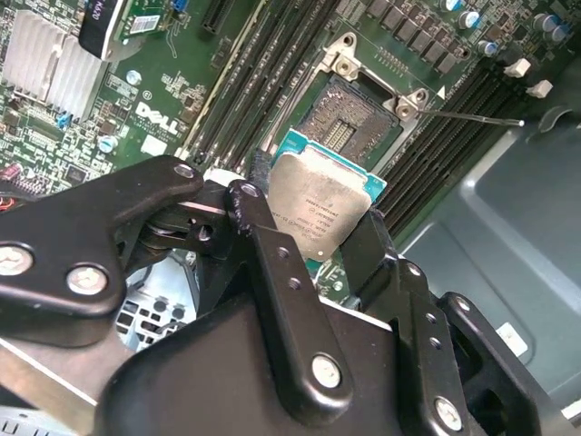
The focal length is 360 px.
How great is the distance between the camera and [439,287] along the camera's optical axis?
8.80 inches

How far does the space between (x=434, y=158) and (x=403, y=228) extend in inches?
2.18

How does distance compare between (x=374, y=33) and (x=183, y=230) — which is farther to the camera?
(x=374, y=33)

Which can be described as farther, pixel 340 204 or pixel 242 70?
pixel 242 70

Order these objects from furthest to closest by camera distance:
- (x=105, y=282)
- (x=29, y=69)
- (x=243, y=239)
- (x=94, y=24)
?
(x=29, y=69) > (x=94, y=24) > (x=243, y=239) > (x=105, y=282)

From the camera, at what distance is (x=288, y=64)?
0.672 feet

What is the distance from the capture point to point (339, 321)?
0.085m

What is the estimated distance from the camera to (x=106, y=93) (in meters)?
0.211

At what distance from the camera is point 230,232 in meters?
0.104

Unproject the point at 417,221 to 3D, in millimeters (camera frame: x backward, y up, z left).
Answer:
(-263, -4, -94)

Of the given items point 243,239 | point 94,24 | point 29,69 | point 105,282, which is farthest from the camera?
point 29,69

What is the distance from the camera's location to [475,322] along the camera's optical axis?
0.105 metres

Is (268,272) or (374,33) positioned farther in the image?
(374,33)

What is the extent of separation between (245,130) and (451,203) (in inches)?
5.86

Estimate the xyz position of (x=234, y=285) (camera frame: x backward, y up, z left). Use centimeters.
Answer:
(-9.1, -1.8, 1.4)

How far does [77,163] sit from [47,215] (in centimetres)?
19.1

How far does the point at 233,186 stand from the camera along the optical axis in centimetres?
11.1

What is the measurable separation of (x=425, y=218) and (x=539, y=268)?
0.308ft

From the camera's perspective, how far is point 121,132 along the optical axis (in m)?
0.222

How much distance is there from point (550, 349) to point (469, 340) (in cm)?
8.2

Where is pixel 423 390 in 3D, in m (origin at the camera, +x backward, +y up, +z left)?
(-0.069, -0.034, -0.026)

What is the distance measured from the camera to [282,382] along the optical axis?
0.199ft

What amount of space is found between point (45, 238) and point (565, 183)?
8.88 inches
